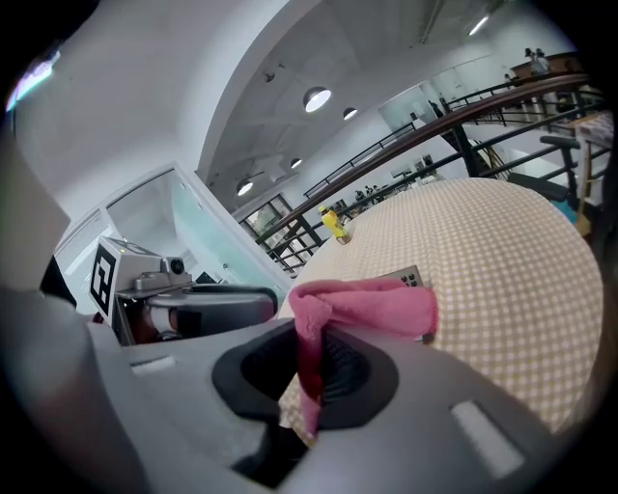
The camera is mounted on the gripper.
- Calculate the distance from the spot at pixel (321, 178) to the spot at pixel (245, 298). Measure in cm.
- approximately 826.2 cm
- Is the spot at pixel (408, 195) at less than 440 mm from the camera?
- no
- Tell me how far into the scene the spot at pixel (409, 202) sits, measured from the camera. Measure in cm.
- approximately 61.9 cm
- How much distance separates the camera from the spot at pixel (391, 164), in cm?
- approximately 543.7 cm
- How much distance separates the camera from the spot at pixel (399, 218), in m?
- approximately 0.588 m
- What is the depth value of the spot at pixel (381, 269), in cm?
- approximately 43.7 cm
